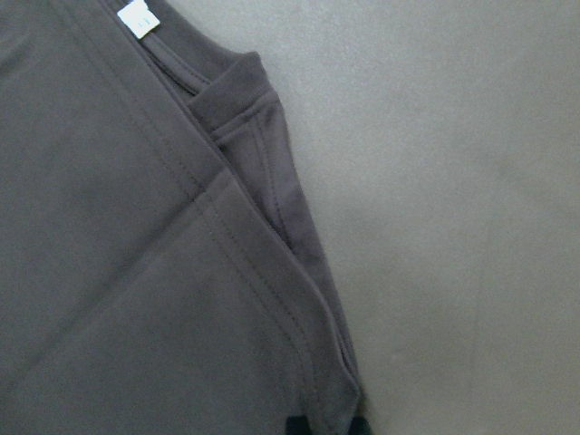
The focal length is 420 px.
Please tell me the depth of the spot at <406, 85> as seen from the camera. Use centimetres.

About 16.2 centimetres from the camera.

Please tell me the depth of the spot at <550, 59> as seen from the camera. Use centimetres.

About 15.2 centimetres from the camera.

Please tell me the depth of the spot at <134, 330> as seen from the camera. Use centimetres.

About 17.0 centimetres from the camera.

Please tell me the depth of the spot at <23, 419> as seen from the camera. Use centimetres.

About 17.7 centimetres from the camera.

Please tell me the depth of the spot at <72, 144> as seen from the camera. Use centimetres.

About 18.6 centimetres from the camera.

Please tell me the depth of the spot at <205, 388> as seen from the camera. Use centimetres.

About 16.2 centimetres from the camera.

